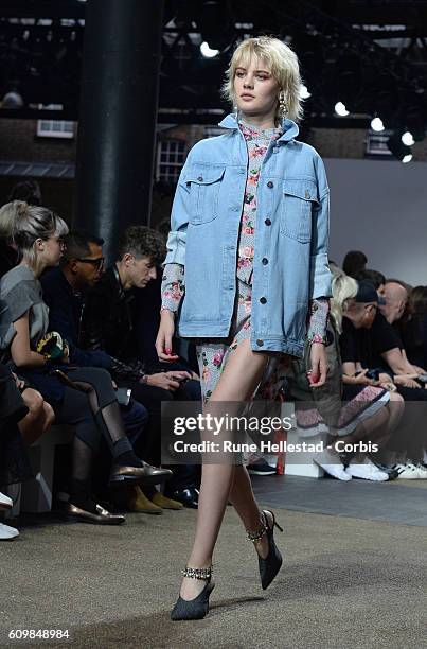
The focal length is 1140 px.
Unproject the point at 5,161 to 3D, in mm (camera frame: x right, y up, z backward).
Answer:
(-6008, 4705, -33000)

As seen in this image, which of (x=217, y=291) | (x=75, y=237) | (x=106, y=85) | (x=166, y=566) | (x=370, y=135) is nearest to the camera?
(x=217, y=291)

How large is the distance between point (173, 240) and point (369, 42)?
447 inches

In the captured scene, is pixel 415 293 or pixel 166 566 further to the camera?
pixel 415 293

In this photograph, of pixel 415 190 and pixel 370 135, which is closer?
pixel 415 190

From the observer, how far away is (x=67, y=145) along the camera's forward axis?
3281cm

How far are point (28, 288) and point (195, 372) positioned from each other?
1.94 meters

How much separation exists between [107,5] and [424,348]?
3526mm

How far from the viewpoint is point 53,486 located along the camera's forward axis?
17.1 feet

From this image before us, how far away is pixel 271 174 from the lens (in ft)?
10.5

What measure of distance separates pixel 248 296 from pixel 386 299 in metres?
5.24

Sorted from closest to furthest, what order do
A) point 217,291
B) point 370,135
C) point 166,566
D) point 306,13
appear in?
point 217,291
point 166,566
point 306,13
point 370,135

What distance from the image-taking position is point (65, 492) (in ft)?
16.8

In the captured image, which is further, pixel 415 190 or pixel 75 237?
pixel 415 190

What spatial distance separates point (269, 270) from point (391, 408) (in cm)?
464

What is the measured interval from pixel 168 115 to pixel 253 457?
513 inches

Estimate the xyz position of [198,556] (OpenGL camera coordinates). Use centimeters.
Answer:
(-4, -62, -307)

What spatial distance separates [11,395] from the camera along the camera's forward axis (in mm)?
4324

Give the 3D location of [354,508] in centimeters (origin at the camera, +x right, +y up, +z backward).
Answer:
(73, -95, -589)

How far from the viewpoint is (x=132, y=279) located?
19.0 feet

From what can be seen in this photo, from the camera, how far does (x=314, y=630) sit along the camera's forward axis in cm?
300

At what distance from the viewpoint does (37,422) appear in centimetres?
463

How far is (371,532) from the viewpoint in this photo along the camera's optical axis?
504 centimetres
